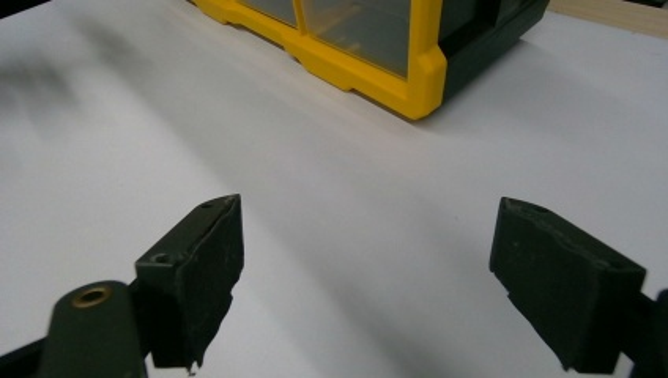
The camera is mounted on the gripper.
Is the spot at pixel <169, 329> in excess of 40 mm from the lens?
Yes

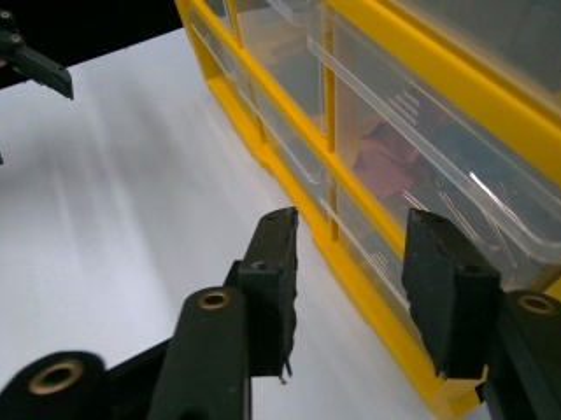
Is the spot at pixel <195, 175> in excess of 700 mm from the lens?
No

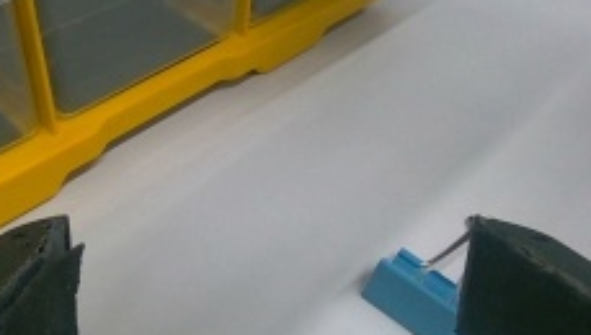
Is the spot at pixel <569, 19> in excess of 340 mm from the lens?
Yes

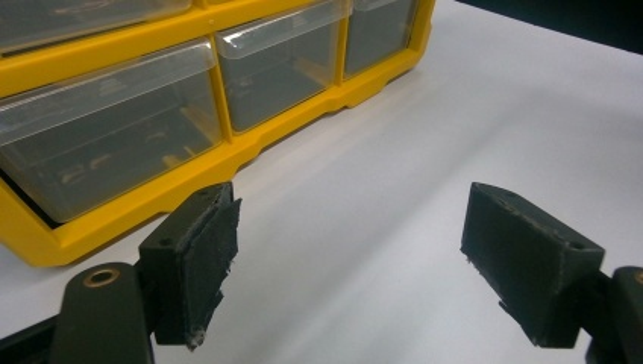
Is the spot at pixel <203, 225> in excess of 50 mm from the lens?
Yes

